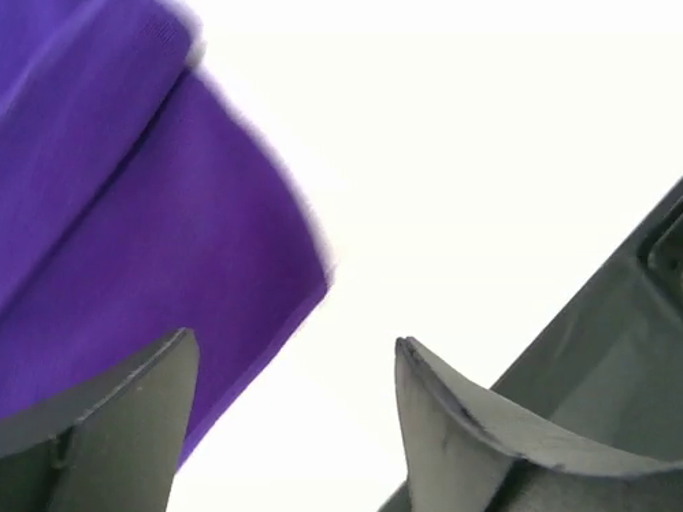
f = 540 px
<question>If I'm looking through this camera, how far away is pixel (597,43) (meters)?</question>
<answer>About 0.272 meters.</answer>
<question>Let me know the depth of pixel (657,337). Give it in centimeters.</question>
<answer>Its depth is about 29.0 centimeters.</answer>
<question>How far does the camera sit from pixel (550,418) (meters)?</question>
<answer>0.280 meters.</answer>
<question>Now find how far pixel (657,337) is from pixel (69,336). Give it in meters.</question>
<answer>About 0.292 meters, straight-line.</answer>
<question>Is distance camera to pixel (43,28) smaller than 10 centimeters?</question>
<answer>no</answer>
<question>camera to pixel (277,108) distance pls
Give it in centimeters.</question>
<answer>About 24.1 centimeters.</answer>
